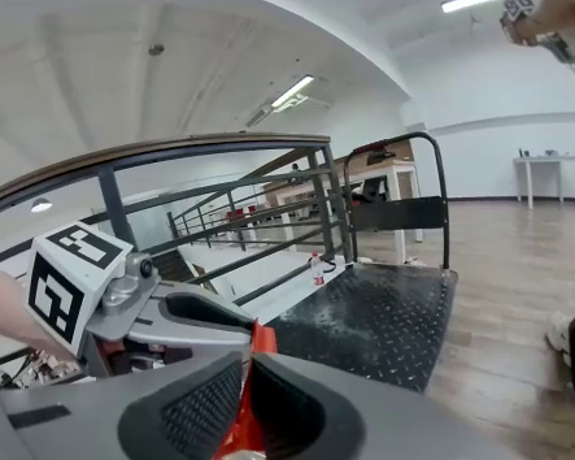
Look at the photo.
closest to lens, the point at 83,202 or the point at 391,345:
The point at 391,345.
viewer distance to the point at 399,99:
376.3 cm.
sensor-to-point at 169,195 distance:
67.7 cm.
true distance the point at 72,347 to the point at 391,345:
69.1 cm.
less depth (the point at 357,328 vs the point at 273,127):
The point at 357,328.
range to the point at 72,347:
7.7 cm.
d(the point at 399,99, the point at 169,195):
498.5 cm.
